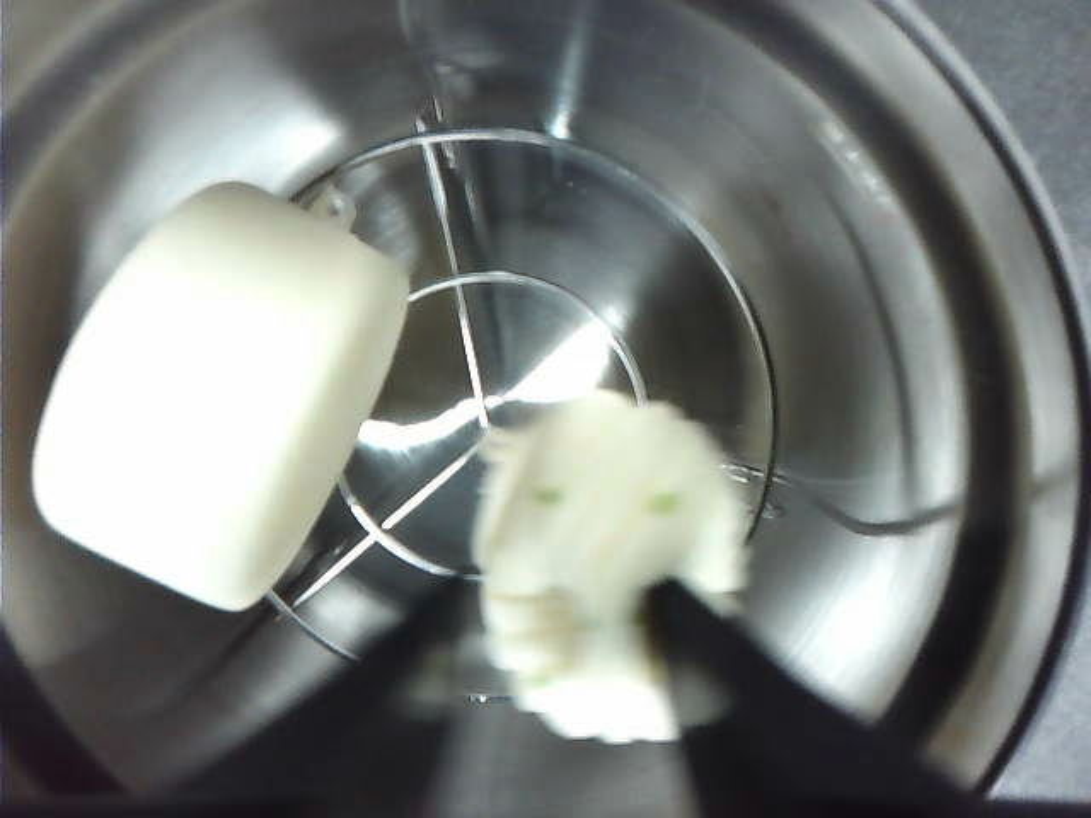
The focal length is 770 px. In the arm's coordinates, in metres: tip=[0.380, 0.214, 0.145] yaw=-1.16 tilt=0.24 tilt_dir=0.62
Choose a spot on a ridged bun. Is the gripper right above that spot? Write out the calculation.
Ridged bun: pixel (606, 564)
Spot straight below the gripper: (565, 591)
Offset right in the image ≈ 0.006 m
Offset up in the image ≈ 0.009 m
Image right, in the arm's axes = (cos(yaw), sin(yaw)) = (cos(-1.16), sin(-1.16)) = (0.399, -0.917)
Image up, in the arm's axes = (-sin(yaw), cos(yaw)) = (0.917, 0.399)
Move = offset right × image right + offset up × image up = 0.006 × (0.399, -0.917) + 0.009 × (0.917, 0.399) = (0.011, -0.002) m
New position = tip + move = (0.380, 0.214) + (0.011, -0.002) = (0.391, 0.212) m
Distance to move = √(0.011² + (-0.002)²) = 0.011 m
Lined up (within 0.02 m)? 0.011 < 0.02, so yes
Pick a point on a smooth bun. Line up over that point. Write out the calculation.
Smooth bun: pixel (213, 392)
Spot straight below the gripper: (565, 591)
Offset right in the image ≈ -0.045 m
Offset up in the image ≈ 0.034 m
Image right, in the arm's axes = (cos(yaw), sin(yaw)) = (cos(-1.16), sin(-1.16)) = (0.399, -0.917)
Image up, in the arm's axes = (-sin(yaw), cos(yaw)) = (0.917, 0.399)
Move = offset right × image right + offset up × image up = -0.045 × (0.399, -0.917) + 0.034 × (0.917, 0.399) = (0.013, 0.055) m
New position = tip + move = (0.380, 0.214) + (0.013, 0.055) = (0.393, 0.269) m
Distance to move = √(0.013² + 0.055²) = 0.057 m
Lined up before the move (within 0.02 m)? 0.057 ≥ 0.02, so no
